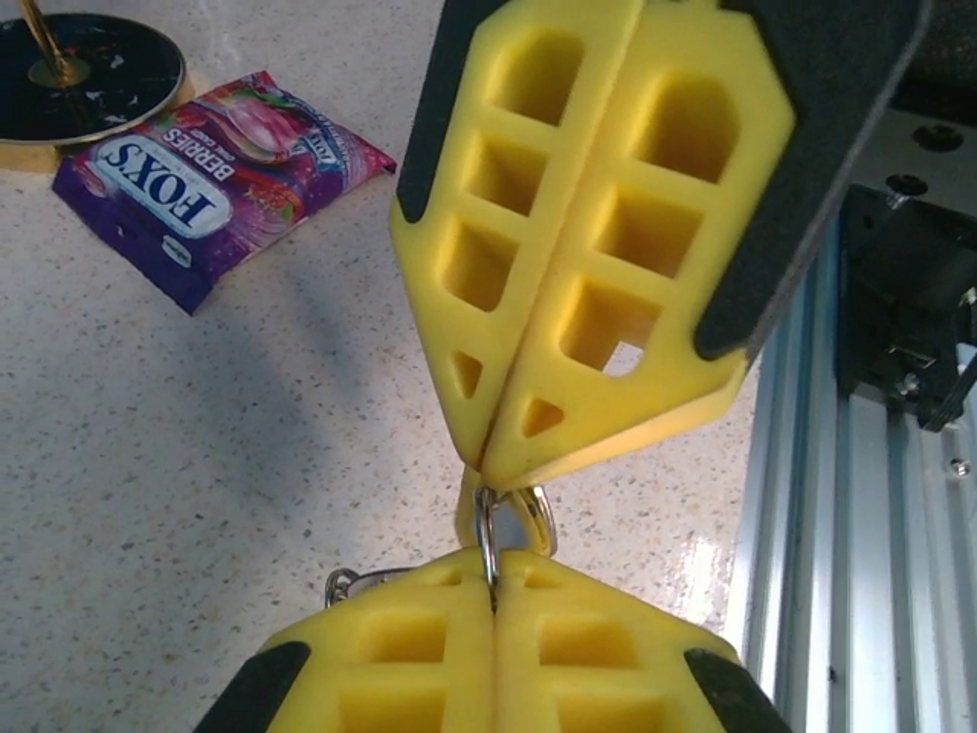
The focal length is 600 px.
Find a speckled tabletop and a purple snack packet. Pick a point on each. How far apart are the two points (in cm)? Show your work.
Speckled tabletop: pixel (231, 460), depth ≈ 27.8 cm
Purple snack packet: pixel (216, 184), depth ≈ 33.6 cm
Offset across the image ≈ 15.2 cm
Depth offset = 33.6 - 27.8 = 5.8 cm
Distance = √(offset across the image² + depth offset²) = √(15.2² + 5.8²) = 16.3 cm
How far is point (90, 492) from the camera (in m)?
0.262
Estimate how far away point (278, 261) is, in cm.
34.8
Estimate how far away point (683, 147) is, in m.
0.070
